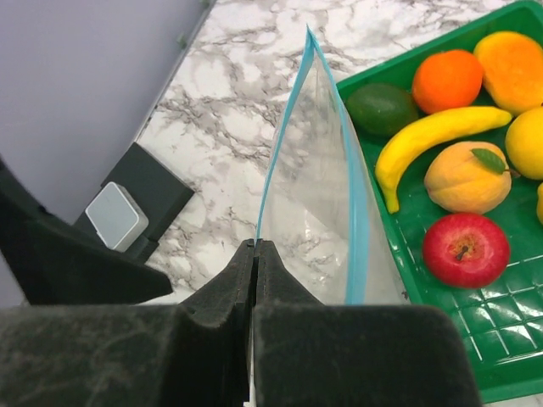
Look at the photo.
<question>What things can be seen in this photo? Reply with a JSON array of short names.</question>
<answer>["green tray", "banana", "orange", "peach", "red apple", "avocado", "mango", "yellow fruit", "clear bag with blue edges", "marble-patterned surface", "black object with a light grey square", "black gripper"]</answer>
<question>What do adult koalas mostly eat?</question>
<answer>Adult koalas mostly eat eucalyptus leaves.</answer>
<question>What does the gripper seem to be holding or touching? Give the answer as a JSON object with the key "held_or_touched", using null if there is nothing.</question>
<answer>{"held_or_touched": "blue edge of a clear bag"}</answer>
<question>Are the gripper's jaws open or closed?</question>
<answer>Closed, or very nearly</answer>
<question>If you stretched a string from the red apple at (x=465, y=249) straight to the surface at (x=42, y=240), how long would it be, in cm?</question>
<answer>33.5 centimeters</answer>
